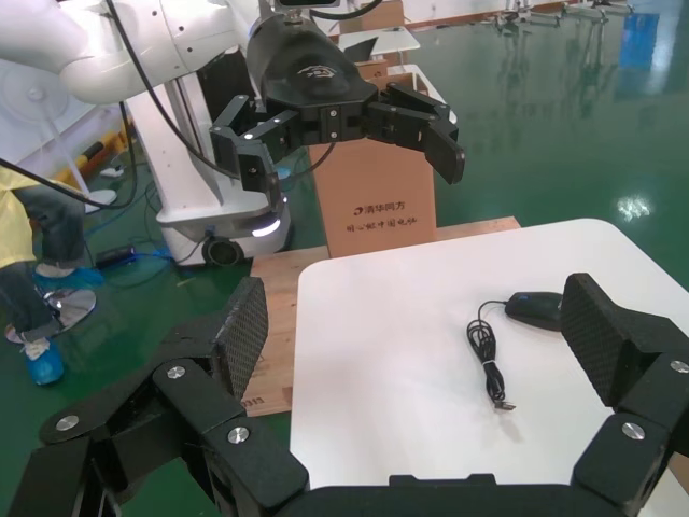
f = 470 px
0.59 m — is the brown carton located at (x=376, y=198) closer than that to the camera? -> Nope
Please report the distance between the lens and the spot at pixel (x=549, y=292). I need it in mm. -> 626
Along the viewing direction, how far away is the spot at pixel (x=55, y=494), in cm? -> 7.8
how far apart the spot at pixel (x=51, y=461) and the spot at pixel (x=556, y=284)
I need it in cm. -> 68.0
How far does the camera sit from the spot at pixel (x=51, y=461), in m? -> 0.083
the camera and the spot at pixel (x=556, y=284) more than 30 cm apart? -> Yep
